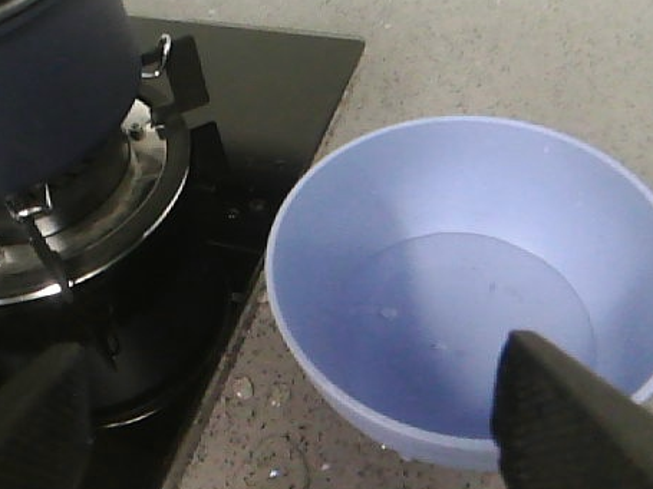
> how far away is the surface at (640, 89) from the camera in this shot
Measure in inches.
16.2
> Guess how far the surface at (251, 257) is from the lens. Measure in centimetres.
35.4
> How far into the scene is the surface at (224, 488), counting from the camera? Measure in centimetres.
28.6
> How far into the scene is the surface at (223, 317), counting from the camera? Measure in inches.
13.1
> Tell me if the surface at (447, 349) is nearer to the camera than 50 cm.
Yes.
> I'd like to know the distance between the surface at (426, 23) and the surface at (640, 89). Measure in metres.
0.142
